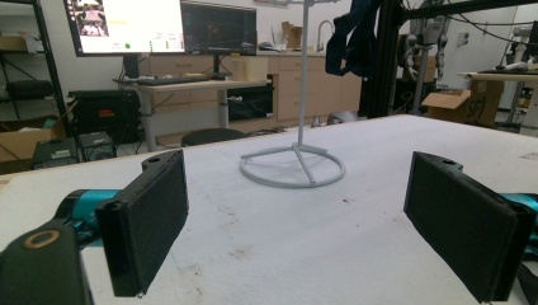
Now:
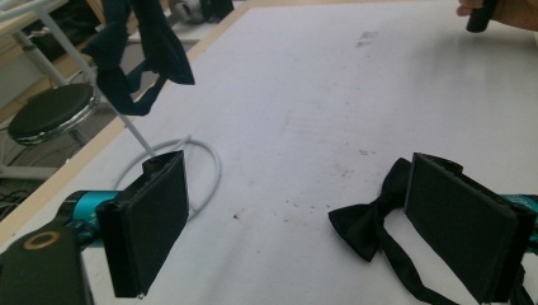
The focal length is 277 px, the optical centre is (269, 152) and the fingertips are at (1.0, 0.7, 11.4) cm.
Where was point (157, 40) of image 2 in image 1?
[364, 40]
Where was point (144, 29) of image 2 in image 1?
[358, 32]
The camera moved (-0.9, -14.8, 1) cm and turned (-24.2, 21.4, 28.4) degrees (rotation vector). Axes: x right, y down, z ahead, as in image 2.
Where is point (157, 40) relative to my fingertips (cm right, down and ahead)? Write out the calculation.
Match in image 1: (364, 40)
Lens distortion: small
Without the rotation = (364, 40) rotated by (24.2, -21.4, -28.4) degrees = (153, -147)
Parallax in y = -147 - 40 = -187 px
Pixels from centre = -147 - 152 = -299 px
Depth = (focal length * move down - pixels from centre * move ahead) / parallax = (277 * (-14.8) - (-299) * 1) / (-187) = (-4099.6 - (-299)) / (-187) = -3800.6 / (-187) = 20.3 cm
Right of the camera = (x - centre x) * depth / focal length = (157 - 269) * 20.3 / 277 = -8.2 cm
Down from the camera = (y - centre y) * depth / focal length = (40 - 152) * 20.3 / 277 = -8.2 cm
Offset = (right, down, depth) - fingertips = (-8.2, -8.2, 20.3) - (1.0, 0.7, 11.4) = (-9.2, -8.9, 8.9) cm
Between the fingers? no
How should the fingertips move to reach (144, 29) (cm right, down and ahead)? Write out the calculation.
Match in image 1: (358, 32)
Lens distortion: small
Without the rotation = (358, 32) rotated by (24.2, -21.4, -28.4) degrees = (139, -159)
Parallax in y = -159 - 29 = -188 px
Pixels from centre = -159 - 152 = -311 px
Depth = (focal length * move down - pixels from centre * move ahead) / parallax = (277 * (-14.8) - (-311) * 1) / (-188) = (-4099.6 - (-311)) / (-188) = -3788.6 / (-188) = 20.2 cm
Right of the camera = (x - centre x) * depth / focal length = (144 - 269) * 20.2 / 277 = -9.1 cm
Down from the camera = (y - centre y) * depth / focal length = (29 - 152) * 20.2 / 277 = -9.0 cm
Offset = (right, down, depth) - fingertips = (-9.1, -9.0, 20.2) - (1.0, 0.7, 11.4) = (-10.1, -9.7, 8.8) cm
Between the fingers? no
